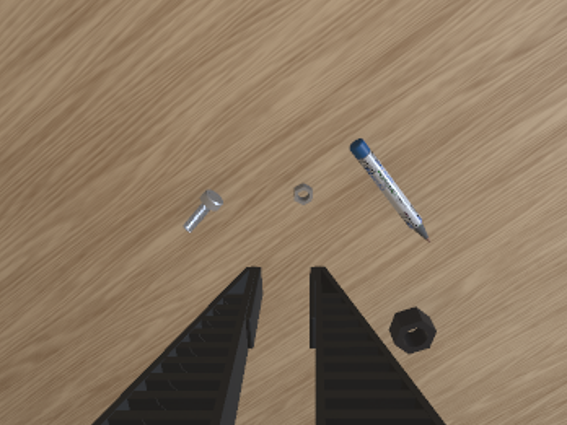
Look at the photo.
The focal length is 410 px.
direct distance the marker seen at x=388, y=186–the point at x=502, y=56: 4.5in.
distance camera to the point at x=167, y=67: 10.0in.
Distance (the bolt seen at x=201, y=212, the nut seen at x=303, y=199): 2.8in.
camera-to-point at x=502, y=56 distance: 10.1in.
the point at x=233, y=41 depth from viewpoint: 9.7in.
